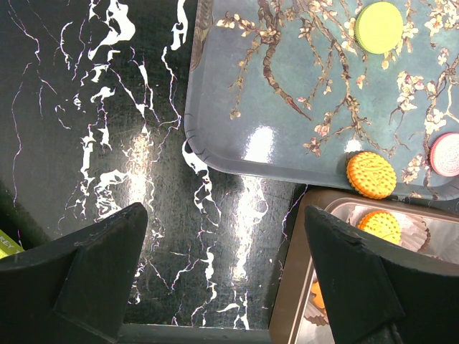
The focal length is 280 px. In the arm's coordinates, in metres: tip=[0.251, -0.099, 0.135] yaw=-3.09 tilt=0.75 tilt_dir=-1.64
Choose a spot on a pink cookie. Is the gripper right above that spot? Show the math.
Pink cookie: at (445, 148)
Spot straight below the gripper: (213, 178)
Gap right in the image ≈ 0.235 m
Gap up in the image ≈ 0.033 m
Image right, in the arm's axes = (cos(yaw), sin(yaw)) = (cos(-3.09), sin(-3.09)) = (-0.999, -0.052)
Image up, in the arm's axes = (-sin(yaw), cos(yaw)) = (0.052, -0.999)
Move = gap right · image right + gap up · image up = 0.235 · (-0.999, -0.052) + 0.033 · (0.052, -0.999) = (-0.233, -0.045) m
Target = tip + move = (0.251, -0.099) + (-0.233, -0.045) = (0.018, -0.144) m
Length of the move = √((-0.233)² + (-0.045)²) = 0.237 m
Lined up (within 0.02 m)? 0.237 ≥ 0.02, so no
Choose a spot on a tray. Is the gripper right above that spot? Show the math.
Tray: at (297, 72)
Spot straight below the gripper: (213, 178)
Gap right in the image ≈ 0.076 m
Gap up in the image ≈ 0.102 m
Image right, in the arm's axes = (cos(yaw), sin(yaw)) = (cos(-3.09), sin(-3.09)) = (-0.999, -0.052)
Image up, in the arm's axes = (-sin(yaw), cos(yaw)) = (0.052, -0.999)
Move = gap right · image right + gap up · image up = 0.076 · (-0.999, -0.052) + 0.102 · (0.052, -0.999) = (-0.071, -0.106) m
Target = tip + move = (0.251, -0.099) + (-0.071, -0.106) = (0.180, -0.205) m
Length of the move = √((-0.071)² + (-0.106)²) = 0.128 m
Lined up (within 0.02 m)? 0.128 ≥ 0.02, so no
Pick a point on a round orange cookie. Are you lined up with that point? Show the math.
Round orange cookie: at (371, 175)
Spot straight below the gripper: (213, 178)
Gap right in the image ≈ 0.145 m
Gap up in the image ≈ 0.007 m
Image right, in the arm's axes = (cos(yaw), sin(yaw)) = (cos(-3.09), sin(-3.09)) = (-0.999, -0.052)
Image up, in the arm's axes = (-sin(yaw), cos(yaw)) = (0.052, -0.999)
Move = gap right · image right + gap up · image up = 0.145 · (-0.999, -0.052) + 0.007 · (0.052, -0.999) = (-0.144, -0.015) m
Target = tip + move = (0.251, -0.099) + (-0.144, -0.015) = (0.107, -0.114) m
Length of the move = √((-0.144)² + (-0.015)²) = 0.145 m
Lined up (within 0.02 m)? 0.145 ≥ 0.02, so no
